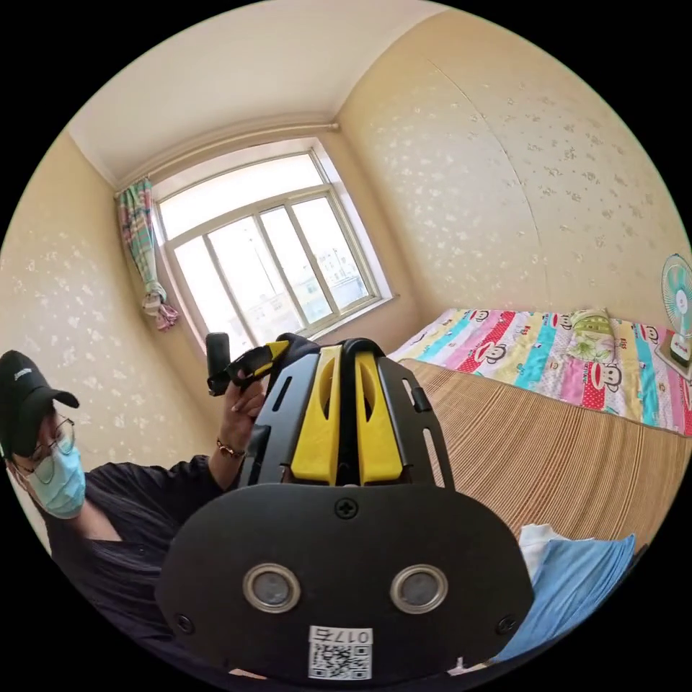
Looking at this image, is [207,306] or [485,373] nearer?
[485,373]

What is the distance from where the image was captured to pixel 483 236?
105.1 cm

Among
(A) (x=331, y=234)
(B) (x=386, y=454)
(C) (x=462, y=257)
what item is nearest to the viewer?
(B) (x=386, y=454)

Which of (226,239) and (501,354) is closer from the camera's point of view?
(501,354)

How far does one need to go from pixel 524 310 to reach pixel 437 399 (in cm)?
96.6

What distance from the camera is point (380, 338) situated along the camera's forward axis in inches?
72.87

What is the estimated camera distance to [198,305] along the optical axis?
4.637ft

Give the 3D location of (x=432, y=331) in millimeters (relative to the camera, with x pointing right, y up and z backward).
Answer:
(664, 163, -1448)

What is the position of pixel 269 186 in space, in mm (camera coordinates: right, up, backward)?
(-718, 1590, -1452)

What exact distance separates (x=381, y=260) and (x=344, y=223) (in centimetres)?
54.0

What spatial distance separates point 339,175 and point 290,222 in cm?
67.0

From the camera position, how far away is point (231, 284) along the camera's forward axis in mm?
1510

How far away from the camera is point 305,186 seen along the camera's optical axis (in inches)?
61.81

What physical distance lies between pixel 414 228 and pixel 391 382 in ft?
6.159

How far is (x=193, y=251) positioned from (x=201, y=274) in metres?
0.249

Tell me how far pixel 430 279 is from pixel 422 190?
2.539ft

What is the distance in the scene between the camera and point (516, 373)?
2.382 ft

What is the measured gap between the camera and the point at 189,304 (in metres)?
1.358

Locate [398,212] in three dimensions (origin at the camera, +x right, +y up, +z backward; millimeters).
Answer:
(482, 1277, -1531)

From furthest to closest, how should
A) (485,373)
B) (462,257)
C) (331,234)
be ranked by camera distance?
(331,234) > (462,257) > (485,373)

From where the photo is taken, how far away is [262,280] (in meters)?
1.603

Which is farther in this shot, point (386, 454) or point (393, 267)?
point (393, 267)

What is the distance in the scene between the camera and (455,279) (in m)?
1.444
